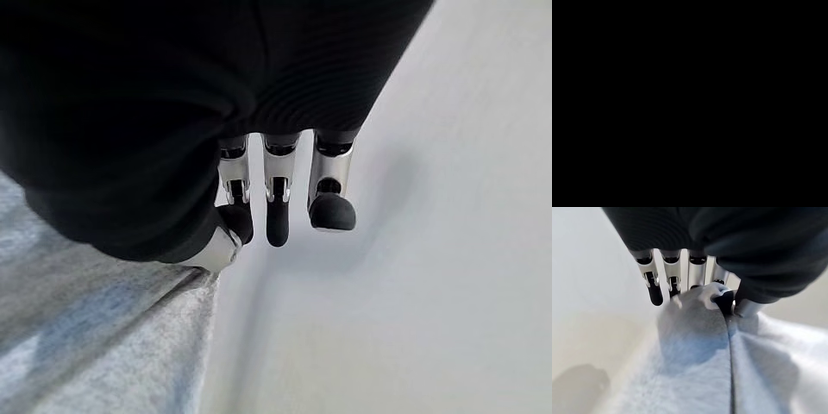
[request] Range to point (668, 276)? Tell me briefly.
[reply] Point (668, 276) lies at roughly 15.3 cm from the camera.
[request] Please determine how far apart point (668, 276) and point (721, 339) are. Tell me briefly.
[reply] The real-world distance between point (668, 276) and point (721, 339) is approximately 10.8 cm.
[request] What's the range from the camera to point (738, 332)? Tell me briefly.
[reply] Measured from the camera, point (738, 332) is 8.1 cm away.
[request] How far is point (571, 226) from where the picture was taken? Tell me briefly.
[reply] Relative to the camera, point (571, 226) sits at a depth of 15.8 cm.
